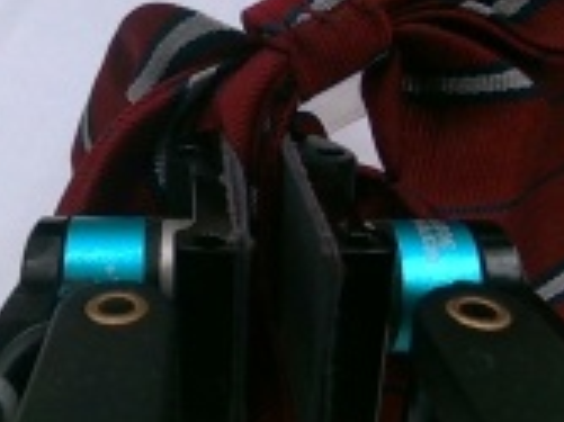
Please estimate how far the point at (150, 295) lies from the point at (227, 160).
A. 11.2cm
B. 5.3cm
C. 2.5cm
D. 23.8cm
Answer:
C. 2.5cm
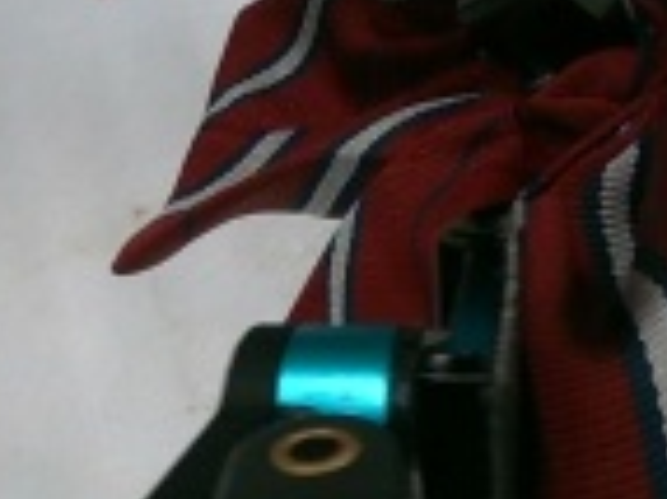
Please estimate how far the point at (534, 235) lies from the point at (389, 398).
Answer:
2.7cm
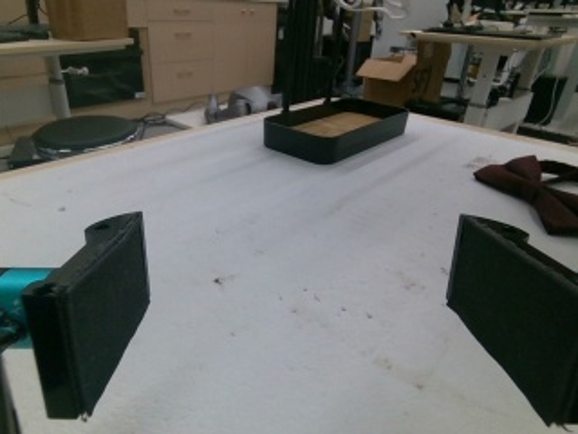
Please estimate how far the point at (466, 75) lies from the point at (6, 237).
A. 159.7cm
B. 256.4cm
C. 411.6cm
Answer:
B. 256.4cm
